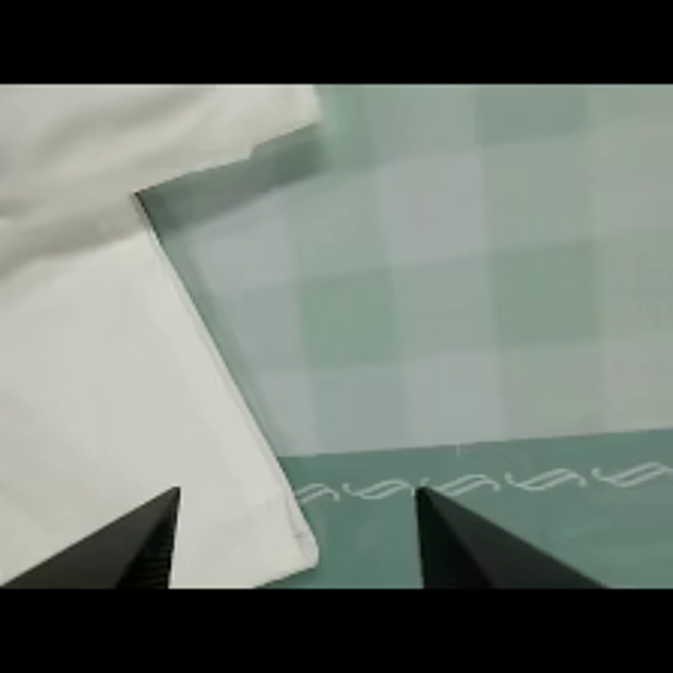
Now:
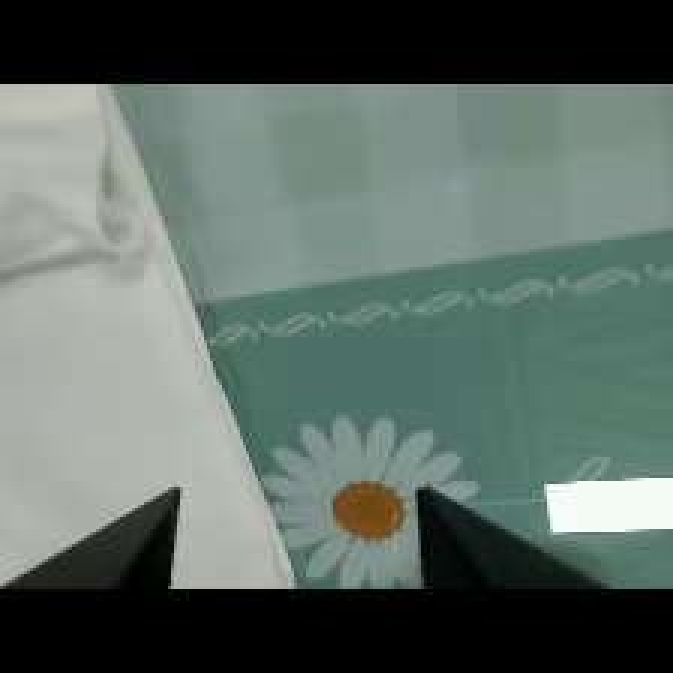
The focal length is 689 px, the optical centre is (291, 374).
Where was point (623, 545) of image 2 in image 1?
out of view
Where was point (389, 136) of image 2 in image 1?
[418, 312]
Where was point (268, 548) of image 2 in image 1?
out of view
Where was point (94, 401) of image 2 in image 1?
hidden
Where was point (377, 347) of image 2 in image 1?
[394, 523]
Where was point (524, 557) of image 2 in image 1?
on the gripper
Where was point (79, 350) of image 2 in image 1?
[76, 500]
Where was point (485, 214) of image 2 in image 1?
[515, 397]
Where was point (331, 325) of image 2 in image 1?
[345, 498]
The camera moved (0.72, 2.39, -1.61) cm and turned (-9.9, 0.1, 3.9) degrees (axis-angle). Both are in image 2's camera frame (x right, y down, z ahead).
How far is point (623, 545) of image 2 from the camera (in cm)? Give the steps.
Same point in image 1: out of view, so can't triangulate
Depth ≈ 37.3 cm
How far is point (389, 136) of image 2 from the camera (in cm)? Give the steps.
Same point in image 1: (418, 312)
Lens distortion: small
Corrected for the turn = (418, 312) rotated by (9.9, -0.1, -3.9) degrees = (412, 180)
Shift in y = 180 - 136 = 44 px
Pixels from centre = 180 - 374 = -194 px
Depth = (focal length × move down - pixels from centre × move ahead) / shift = (689 × 2.39 - (-194) × (-1.61)) / 44 = (1646.71 - 312.34) / 44 = 1334.37 / 44 = 30.3 cm
